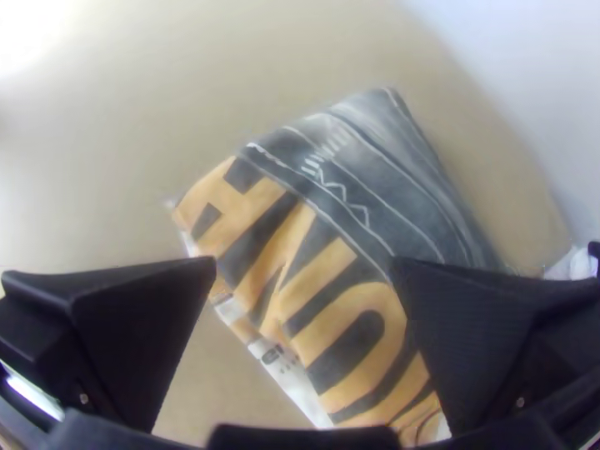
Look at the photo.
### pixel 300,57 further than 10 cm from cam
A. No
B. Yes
B.

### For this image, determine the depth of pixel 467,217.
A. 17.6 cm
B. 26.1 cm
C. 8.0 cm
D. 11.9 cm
A.

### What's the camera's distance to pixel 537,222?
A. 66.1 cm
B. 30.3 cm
B.

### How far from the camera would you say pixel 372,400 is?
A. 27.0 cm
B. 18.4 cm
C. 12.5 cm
C.

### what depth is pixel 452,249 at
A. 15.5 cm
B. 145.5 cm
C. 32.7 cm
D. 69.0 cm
A.

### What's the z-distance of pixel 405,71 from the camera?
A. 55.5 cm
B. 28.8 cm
B.

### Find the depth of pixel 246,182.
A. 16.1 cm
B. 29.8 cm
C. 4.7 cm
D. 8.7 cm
A.

